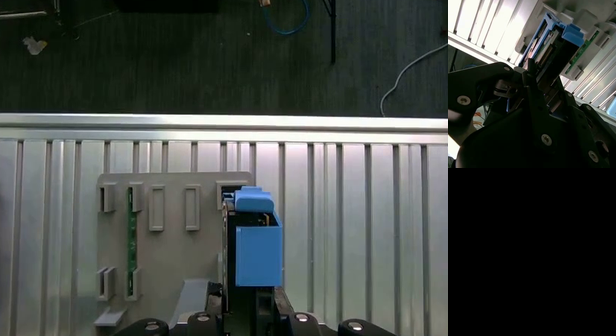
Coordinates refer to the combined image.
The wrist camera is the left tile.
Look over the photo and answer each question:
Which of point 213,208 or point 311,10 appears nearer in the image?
point 213,208

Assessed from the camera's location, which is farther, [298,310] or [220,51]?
[220,51]

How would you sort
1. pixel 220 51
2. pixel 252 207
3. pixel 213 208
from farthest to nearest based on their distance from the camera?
1. pixel 220 51
2. pixel 213 208
3. pixel 252 207

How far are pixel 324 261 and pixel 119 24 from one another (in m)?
1.245

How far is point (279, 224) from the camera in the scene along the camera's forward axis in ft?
0.415

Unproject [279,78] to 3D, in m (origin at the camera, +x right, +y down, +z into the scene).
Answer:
(0.229, -0.368, 1.224)

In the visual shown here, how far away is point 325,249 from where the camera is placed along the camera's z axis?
397 millimetres

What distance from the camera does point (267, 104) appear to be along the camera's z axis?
1.217 m

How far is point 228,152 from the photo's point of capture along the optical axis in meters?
0.402

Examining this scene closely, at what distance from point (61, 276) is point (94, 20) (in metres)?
1.178

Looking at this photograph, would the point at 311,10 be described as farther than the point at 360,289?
Yes

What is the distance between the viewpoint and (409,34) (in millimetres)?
1248

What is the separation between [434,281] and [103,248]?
17.70 inches

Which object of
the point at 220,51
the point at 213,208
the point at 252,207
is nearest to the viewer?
the point at 252,207

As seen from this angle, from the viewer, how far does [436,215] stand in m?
0.397

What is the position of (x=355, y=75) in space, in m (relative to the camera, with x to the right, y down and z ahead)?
(0.557, -0.390, 1.232)

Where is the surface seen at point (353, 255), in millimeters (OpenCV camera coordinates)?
(177, 119, 396)

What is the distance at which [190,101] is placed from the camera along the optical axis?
1215 mm

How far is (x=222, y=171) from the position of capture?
395 mm

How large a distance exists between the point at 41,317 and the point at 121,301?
0.114 m

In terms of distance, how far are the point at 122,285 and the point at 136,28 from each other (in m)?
1.145

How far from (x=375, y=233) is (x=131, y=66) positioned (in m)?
1.134

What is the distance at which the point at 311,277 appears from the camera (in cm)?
39.6
